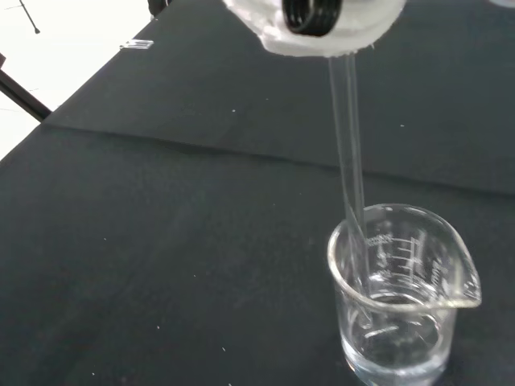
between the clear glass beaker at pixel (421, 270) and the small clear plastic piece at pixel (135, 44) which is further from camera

The small clear plastic piece sits farther back.

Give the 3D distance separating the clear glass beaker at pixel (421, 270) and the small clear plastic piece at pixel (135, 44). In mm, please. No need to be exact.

Somewhere around 538 millimeters.

